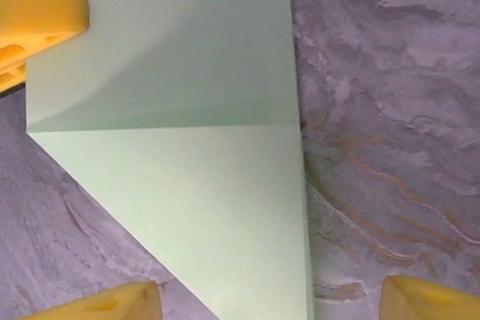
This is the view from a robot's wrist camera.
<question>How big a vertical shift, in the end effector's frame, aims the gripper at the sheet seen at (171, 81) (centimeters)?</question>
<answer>Up 1.5 cm</answer>
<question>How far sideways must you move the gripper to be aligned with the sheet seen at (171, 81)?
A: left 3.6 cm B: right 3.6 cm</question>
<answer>A</answer>
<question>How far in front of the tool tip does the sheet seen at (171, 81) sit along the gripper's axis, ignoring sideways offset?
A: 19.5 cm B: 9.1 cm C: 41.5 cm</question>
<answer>B</answer>
